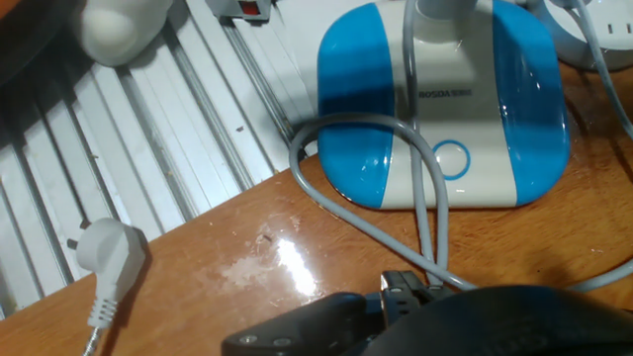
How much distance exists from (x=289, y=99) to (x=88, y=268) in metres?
0.182

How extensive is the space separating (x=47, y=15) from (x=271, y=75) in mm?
152

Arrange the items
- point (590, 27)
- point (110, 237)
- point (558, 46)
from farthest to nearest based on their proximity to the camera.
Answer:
point (558, 46) > point (590, 27) > point (110, 237)

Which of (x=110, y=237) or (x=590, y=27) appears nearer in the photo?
(x=110, y=237)

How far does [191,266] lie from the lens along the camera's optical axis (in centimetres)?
31.4

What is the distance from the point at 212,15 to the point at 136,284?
217mm

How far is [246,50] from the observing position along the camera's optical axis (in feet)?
1.172

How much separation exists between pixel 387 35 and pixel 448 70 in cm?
5.0

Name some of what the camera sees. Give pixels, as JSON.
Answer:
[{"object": "grey cord", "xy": [420, 188]}]

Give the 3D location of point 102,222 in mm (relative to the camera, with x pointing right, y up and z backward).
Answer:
(-145, -28, -295)

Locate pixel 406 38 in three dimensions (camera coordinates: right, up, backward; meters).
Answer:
(0.056, 0.094, -0.298)

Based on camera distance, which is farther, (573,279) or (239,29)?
(239,29)

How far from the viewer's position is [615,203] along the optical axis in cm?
32.0

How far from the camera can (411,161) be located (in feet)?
0.960

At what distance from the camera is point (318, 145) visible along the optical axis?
0.317 m

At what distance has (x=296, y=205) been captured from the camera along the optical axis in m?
0.323

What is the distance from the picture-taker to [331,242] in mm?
317

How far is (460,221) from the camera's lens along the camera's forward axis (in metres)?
0.318
